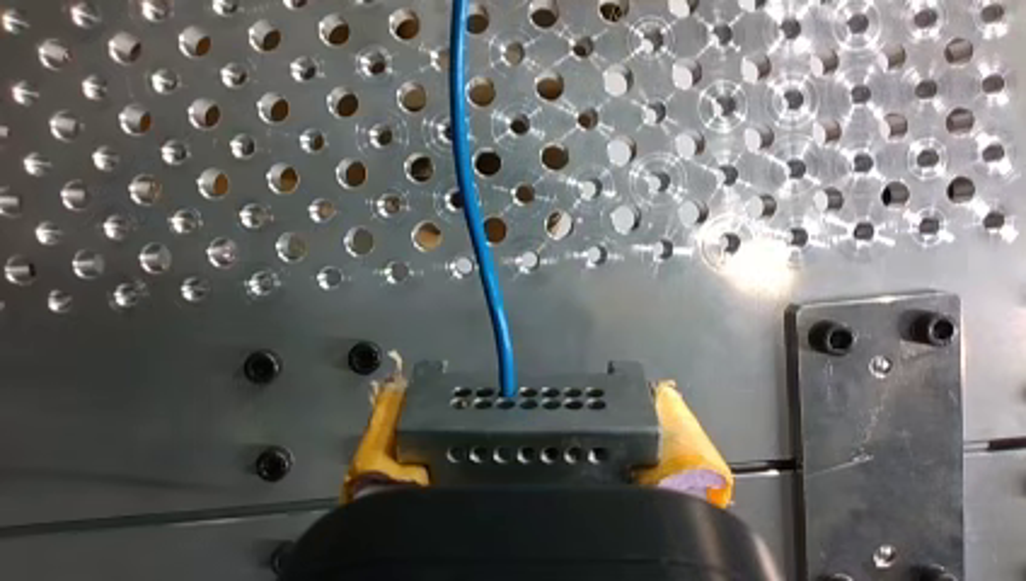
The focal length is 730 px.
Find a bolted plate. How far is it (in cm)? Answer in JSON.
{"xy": [877, 424], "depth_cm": 22.2}
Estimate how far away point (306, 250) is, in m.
0.22
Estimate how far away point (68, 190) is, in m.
0.21
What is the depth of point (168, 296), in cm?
21.8
